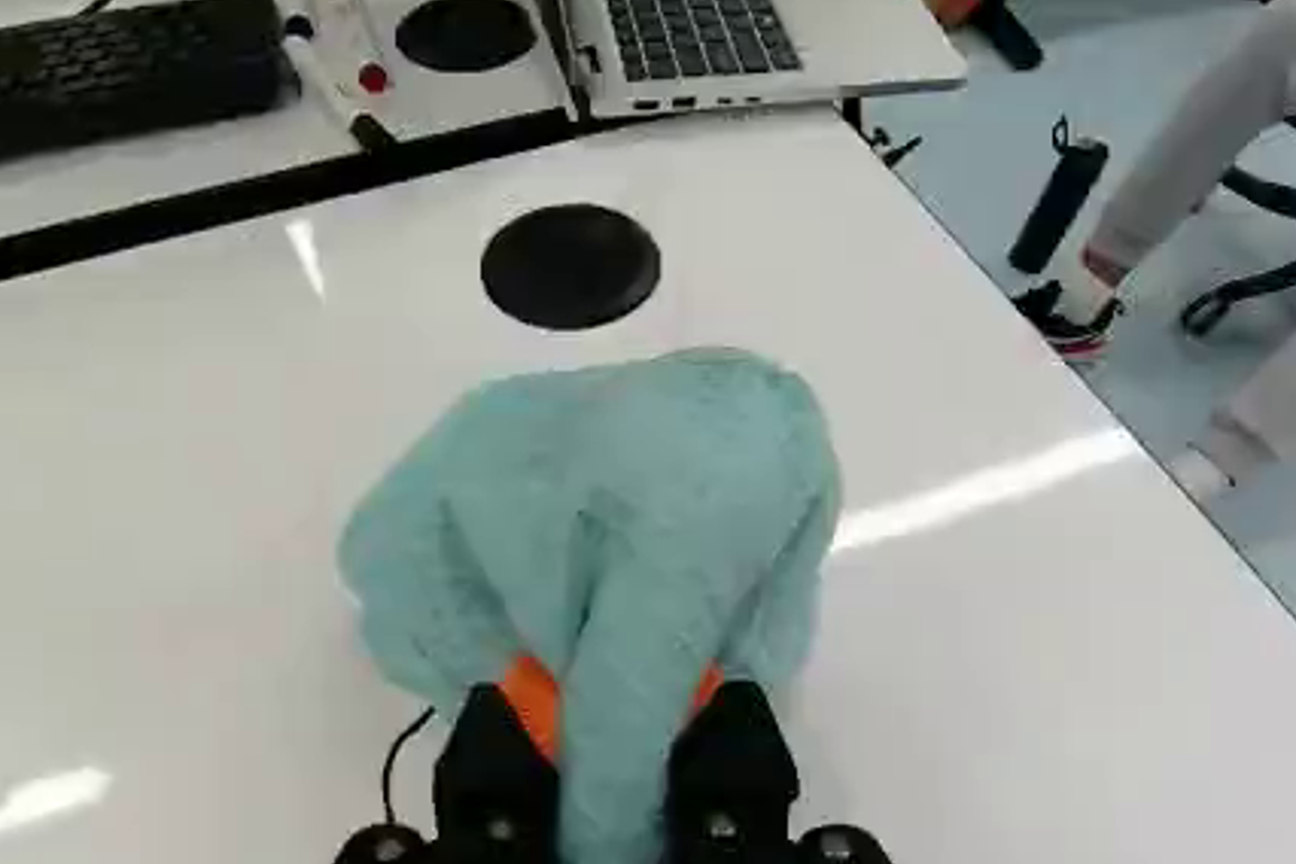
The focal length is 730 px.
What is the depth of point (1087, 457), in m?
0.308
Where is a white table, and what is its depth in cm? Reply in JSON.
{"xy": [65, 573], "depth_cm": 28.5}
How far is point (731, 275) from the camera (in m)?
0.363
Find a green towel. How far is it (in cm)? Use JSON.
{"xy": [594, 515], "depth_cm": 13.2}
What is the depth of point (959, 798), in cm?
24.3
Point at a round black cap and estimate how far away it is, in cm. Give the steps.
Position in the image: (570, 266)
Edges: (482, 267), (661, 267)
Apparent span = 661 - 482 = 179 px
Real span: about 9.0 cm
Depth = focal length * real span / apparent span = 730 * 9.0 / 179 = 36.7 cm
